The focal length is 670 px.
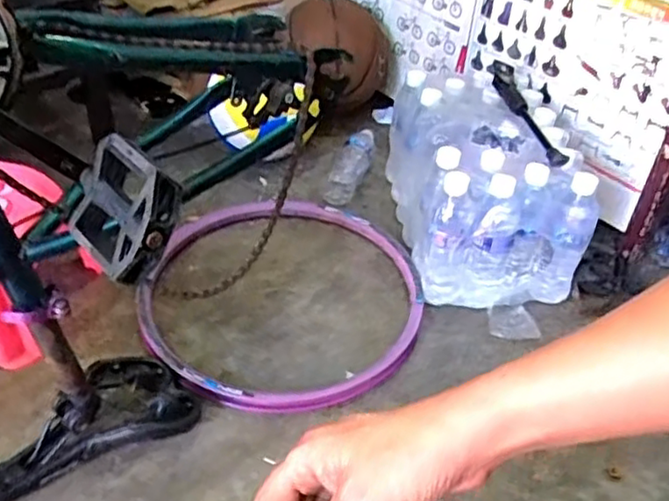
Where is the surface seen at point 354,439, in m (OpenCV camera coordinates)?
(0.011, 0.102, 0.363)

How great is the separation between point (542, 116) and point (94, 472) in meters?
0.811

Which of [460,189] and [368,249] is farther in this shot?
[368,249]

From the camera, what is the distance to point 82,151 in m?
1.356

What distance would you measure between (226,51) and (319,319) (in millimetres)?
489

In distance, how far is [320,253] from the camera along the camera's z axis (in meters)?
1.099

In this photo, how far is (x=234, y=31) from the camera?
28.71 inches

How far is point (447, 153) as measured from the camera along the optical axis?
944mm

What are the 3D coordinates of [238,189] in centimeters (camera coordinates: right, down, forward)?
(-17.1, -10.9, 120.5)

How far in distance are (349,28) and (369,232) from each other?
44.4 centimetres

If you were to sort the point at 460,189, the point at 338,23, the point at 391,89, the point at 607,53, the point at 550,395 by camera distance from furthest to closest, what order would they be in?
the point at 391,89, the point at 338,23, the point at 607,53, the point at 460,189, the point at 550,395

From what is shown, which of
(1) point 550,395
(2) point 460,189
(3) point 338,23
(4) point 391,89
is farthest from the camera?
(4) point 391,89

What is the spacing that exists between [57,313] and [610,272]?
0.823 m

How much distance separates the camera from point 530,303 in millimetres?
1028

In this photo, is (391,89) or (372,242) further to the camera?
(391,89)

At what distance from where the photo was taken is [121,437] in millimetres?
758

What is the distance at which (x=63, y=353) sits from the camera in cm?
70.3

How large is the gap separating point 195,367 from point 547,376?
63.1cm

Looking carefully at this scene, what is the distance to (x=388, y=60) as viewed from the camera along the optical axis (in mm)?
1411

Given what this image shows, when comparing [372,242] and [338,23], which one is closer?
[372,242]

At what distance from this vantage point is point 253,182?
1.226 metres

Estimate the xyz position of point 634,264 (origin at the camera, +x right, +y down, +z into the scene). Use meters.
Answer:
(0.484, 0.022, 1.081)

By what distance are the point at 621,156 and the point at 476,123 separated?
0.260 metres
